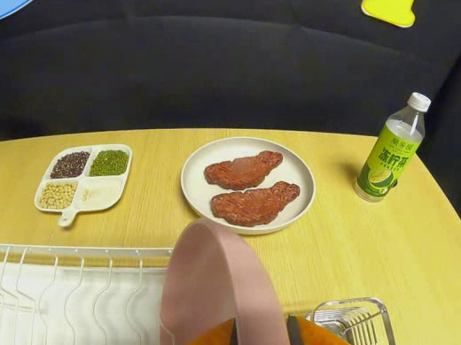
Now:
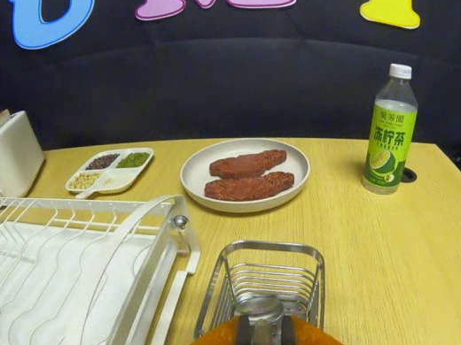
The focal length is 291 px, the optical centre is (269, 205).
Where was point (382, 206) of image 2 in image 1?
[376, 215]
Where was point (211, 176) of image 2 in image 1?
[211, 186]
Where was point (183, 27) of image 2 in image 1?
[164, 0]
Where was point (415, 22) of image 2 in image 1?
[409, 21]
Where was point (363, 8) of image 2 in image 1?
[366, 2]
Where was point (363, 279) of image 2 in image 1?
[375, 290]
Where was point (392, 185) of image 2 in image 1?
[383, 195]
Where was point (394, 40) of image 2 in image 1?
[385, 36]
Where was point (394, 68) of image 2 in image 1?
[413, 97]
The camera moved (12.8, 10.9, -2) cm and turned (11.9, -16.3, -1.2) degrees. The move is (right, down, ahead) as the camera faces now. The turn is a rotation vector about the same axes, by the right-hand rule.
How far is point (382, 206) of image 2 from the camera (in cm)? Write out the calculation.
Same point in image 1: (376, 215)
Lens distortion: too large to triangulate
Depth by eye ≈ 38.7 cm
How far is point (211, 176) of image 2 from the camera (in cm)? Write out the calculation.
Same point in image 1: (211, 186)
Lens distortion: too large to triangulate
Depth by eye ≈ 46.2 cm
